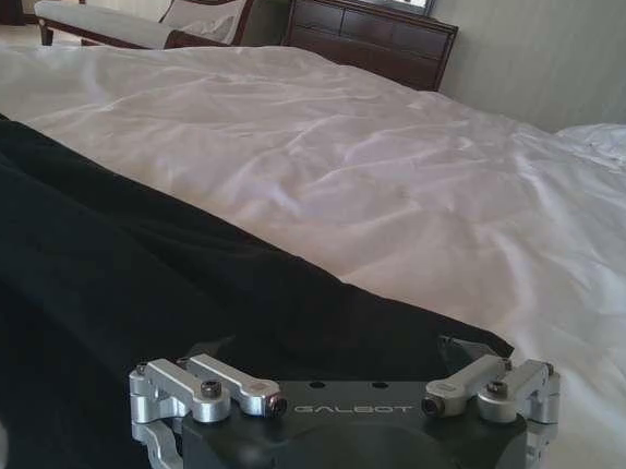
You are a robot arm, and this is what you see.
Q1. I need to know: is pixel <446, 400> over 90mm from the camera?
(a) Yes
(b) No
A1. a

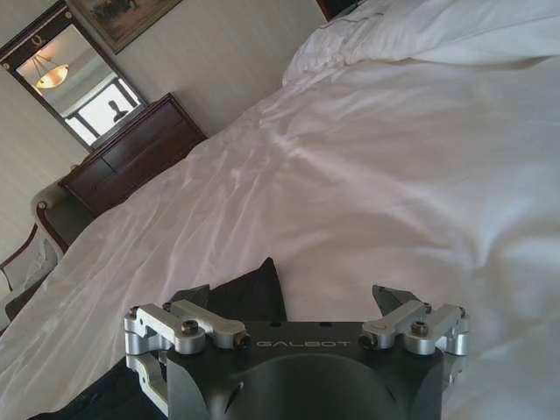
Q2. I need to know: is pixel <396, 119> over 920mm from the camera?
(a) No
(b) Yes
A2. a

